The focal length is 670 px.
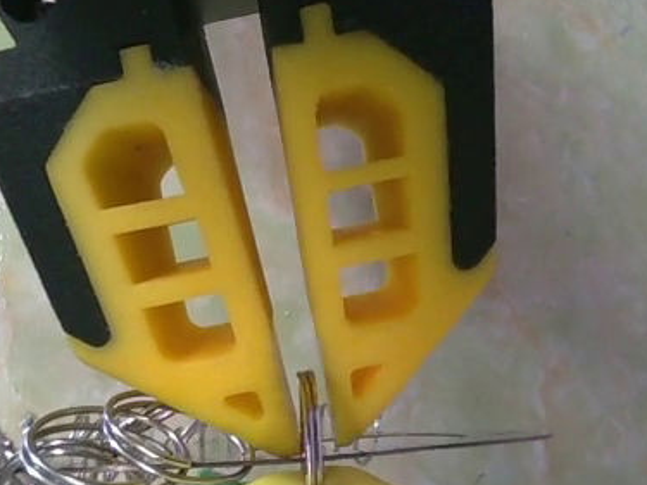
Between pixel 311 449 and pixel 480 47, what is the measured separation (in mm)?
57

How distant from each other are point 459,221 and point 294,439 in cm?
4.0

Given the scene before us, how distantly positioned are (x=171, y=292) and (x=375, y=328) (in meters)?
0.029

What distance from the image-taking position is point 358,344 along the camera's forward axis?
9.5 cm

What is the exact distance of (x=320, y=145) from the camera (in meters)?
0.084

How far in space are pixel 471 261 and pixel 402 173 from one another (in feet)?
0.054

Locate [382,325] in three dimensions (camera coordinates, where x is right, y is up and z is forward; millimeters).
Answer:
(8, -12, 95)

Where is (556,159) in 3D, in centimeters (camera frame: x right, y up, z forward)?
(12.2, 4.4, 35.7)

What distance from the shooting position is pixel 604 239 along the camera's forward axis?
349 millimetres

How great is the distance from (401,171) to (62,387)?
23.6cm

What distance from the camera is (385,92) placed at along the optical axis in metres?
0.082

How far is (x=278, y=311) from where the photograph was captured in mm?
305

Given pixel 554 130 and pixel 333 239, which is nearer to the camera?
pixel 333 239

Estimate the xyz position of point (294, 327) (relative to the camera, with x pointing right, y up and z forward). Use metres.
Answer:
(-0.013, -0.038, 0.304)

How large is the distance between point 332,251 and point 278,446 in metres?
0.032

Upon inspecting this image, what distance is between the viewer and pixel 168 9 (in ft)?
0.251

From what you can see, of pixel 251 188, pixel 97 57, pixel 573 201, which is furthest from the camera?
pixel 573 201

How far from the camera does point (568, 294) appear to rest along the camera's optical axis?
1.100 ft

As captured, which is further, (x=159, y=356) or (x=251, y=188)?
(x=251, y=188)

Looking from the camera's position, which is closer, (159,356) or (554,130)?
(159,356)

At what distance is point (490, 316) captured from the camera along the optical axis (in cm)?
32.4

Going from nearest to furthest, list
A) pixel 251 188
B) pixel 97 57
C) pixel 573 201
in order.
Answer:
pixel 97 57, pixel 251 188, pixel 573 201

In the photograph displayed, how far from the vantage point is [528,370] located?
0.320 meters
